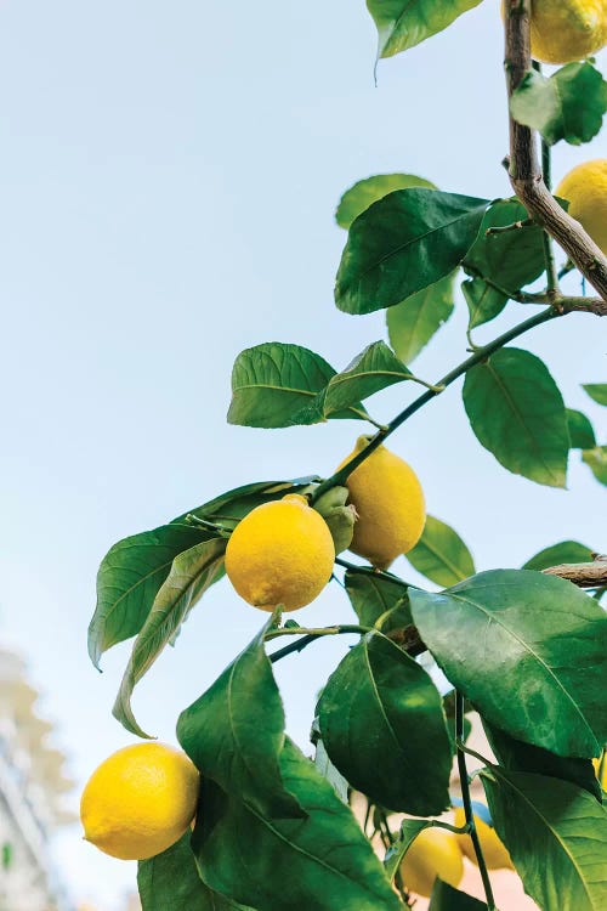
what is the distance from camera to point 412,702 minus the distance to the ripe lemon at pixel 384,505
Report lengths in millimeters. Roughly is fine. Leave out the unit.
-111
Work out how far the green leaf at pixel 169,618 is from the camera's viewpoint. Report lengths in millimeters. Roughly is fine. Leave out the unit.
709
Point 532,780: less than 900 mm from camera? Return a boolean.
true
